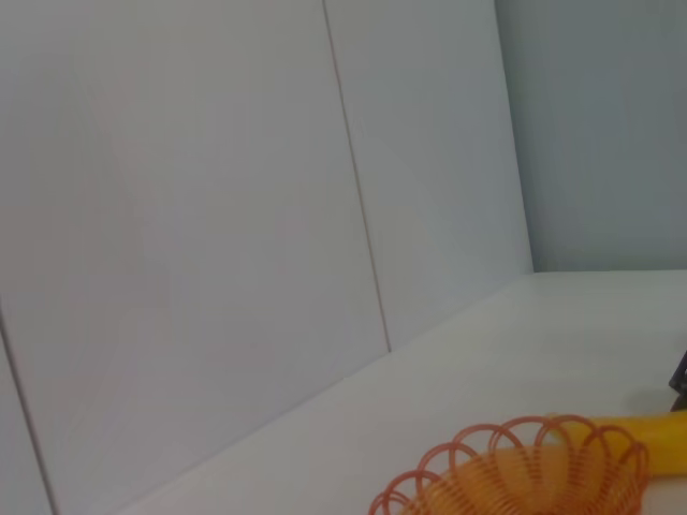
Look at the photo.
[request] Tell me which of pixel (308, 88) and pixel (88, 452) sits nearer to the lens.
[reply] pixel (88, 452)
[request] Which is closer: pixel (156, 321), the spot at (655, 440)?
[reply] the spot at (655, 440)
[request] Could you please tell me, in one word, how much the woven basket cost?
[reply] Unknown
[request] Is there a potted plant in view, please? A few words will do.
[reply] No, there isn't one
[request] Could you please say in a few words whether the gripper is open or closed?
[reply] Can't tell, gripper isn't clearly visible
